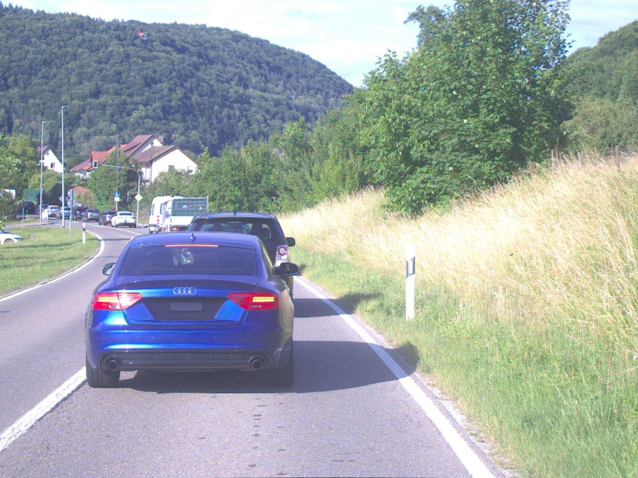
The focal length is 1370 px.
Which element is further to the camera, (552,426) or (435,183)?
(435,183)

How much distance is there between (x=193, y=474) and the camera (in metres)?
8.08

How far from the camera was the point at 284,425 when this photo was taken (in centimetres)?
1008

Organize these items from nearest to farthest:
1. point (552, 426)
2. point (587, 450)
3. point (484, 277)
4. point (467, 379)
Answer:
point (587, 450) < point (552, 426) < point (467, 379) < point (484, 277)

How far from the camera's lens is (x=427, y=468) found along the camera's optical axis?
8447 millimetres

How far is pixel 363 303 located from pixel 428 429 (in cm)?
1330

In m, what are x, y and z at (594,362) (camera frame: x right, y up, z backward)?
(2.49, -1.11, -12.36)

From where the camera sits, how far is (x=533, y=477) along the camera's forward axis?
800cm

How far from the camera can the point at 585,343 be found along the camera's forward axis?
40.3 feet

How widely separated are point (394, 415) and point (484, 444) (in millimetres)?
1329

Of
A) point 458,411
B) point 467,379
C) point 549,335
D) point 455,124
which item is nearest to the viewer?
point 458,411

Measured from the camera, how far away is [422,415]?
1069 cm

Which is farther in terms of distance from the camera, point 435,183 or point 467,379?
point 435,183

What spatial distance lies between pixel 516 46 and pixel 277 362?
3006 cm

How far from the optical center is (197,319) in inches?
440

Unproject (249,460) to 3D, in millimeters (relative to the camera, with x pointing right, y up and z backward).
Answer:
(-444, -1404, -8706)

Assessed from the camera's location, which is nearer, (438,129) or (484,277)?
(484,277)

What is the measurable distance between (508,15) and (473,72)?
6.26 ft

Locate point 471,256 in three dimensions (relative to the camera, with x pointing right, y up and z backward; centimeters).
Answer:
(269, -31, -2409)

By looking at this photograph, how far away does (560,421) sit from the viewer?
30.8 feet

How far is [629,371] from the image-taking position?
424 inches

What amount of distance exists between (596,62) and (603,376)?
3092 cm

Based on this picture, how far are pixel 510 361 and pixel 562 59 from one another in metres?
28.8
